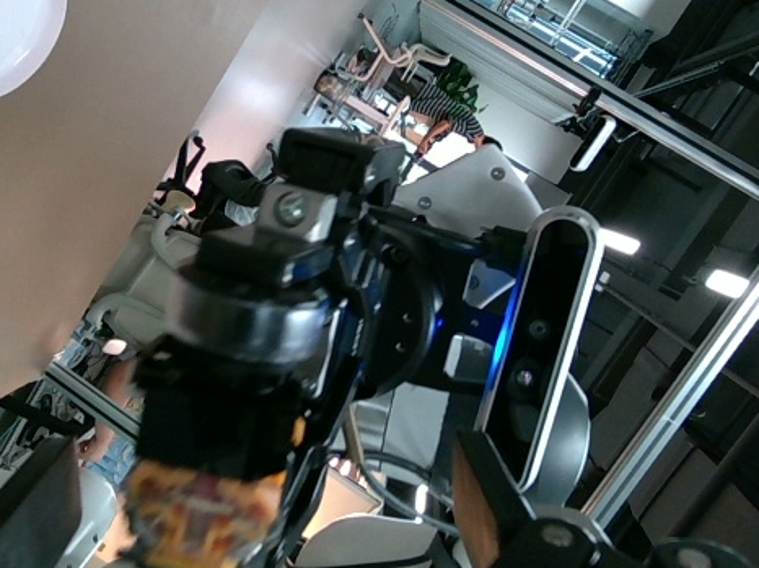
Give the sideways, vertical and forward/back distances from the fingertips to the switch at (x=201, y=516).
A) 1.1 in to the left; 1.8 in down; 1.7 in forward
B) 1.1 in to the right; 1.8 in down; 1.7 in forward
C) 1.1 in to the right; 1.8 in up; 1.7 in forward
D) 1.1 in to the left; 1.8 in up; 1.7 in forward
A)
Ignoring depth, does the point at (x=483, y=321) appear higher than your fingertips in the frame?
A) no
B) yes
B)
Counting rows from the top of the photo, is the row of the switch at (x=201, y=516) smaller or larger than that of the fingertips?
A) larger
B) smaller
A)
